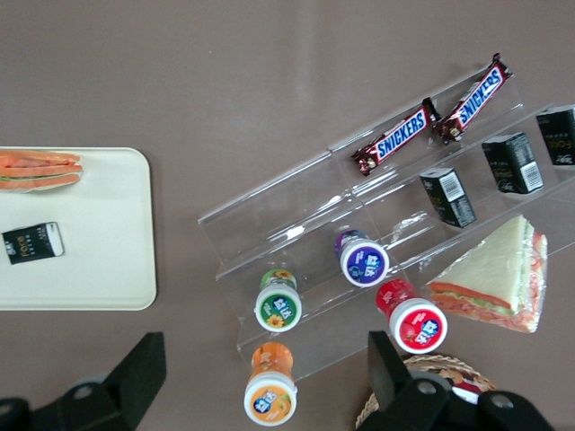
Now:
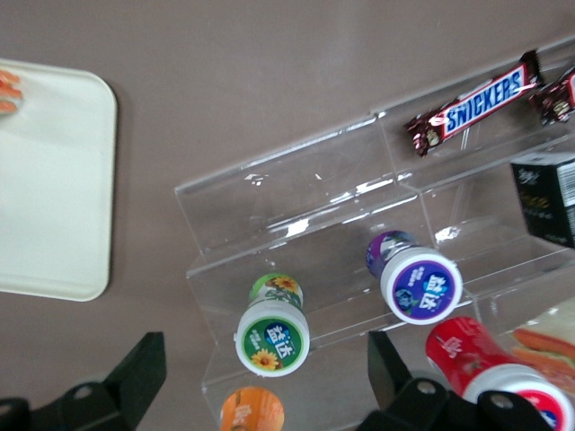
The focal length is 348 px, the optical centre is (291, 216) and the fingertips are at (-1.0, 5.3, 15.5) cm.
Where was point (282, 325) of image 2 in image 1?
[282, 298]
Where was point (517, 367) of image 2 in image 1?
[416, 299]
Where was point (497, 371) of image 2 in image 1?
[405, 303]
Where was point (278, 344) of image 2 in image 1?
[282, 310]
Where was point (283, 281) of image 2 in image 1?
[281, 273]
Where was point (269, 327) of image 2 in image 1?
[275, 300]
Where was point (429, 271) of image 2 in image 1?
[366, 253]
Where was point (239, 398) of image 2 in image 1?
[262, 349]
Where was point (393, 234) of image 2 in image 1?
[349, 233]
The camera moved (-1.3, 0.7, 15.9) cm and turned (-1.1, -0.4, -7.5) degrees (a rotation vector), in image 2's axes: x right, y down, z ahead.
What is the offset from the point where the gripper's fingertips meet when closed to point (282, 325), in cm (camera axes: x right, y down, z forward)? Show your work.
Match in image 1: (282, 298)
Lens distortion: small
Corrected for the turn = (282, 298) rotated by (1.1, 0.4, 7.5) degrees = (274, 289)
Parallax in y = 289 − 325 = -36 px
Pixels from centre = 289 − 216 = 73 px
Depth = (focal length × move down − pixels from centre × move ahead) / parallax = (348 × 0.7 − 73 × 15.9) / (-36) = (243.6 − 1160.7) / (-36) = -917.1 / (-36) = 25.5 cm
Right of the camera ≈ -0.7 cm
Down from the camera ≈ 8.1 cm
Offset = (right, down, depth) − fingertips = (-0.7, 8.1, 25.5) − (-1.0, 5.3, 15.5) = (0.3, 2.8, 10.0) cm
Between the fingers? no
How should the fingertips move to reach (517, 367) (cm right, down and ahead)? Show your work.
Match in image 1: (416, 299)
Lens distortion: small
Corrected for the turn = (416, 299) rotated by (1.1, 0.4, 7.5) degrees = (407, 308)
Parallax in x = 407 − 517 = -110 px
Pixels from centre = 407 − 291 = 116 px
Depth = (focal length × move right − pixels from centre × move ahead) / parallax = (348 × (-1.3) − 116 × 15.9) / (-110) = (-452.4 − 1844.4) / (-110) = -2296.8 / (-110) = 20.9 cm
Right of the camera ≈ 13.8 cm
Down from the camera ≈ 9.2 cm
Offset = (right, down, depth) − fingertips = (13.8, 9.2, 20.9) − (-1.0, 5.3, 15.5) = (14.8, 3.9, 5.4) cm
Between the fingers? no
